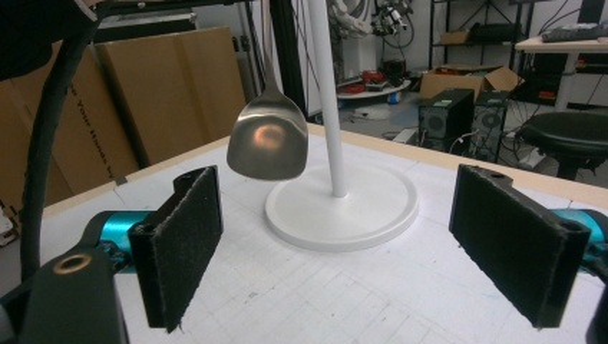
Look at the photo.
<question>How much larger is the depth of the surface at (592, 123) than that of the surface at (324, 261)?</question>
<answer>0.662 m</answer>
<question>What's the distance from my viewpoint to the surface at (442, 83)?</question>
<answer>2.483 m</answer>
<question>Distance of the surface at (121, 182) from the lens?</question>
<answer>0.632 m</answer>
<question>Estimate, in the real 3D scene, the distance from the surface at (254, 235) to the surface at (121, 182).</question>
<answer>0.394 m</answer>
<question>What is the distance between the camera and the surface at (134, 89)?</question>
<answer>1.614 m</answer>
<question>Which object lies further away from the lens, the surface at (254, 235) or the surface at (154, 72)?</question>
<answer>the surface at (154, 72)</answer>
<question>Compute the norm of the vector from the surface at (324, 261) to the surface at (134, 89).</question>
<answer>1.651 m</answer>
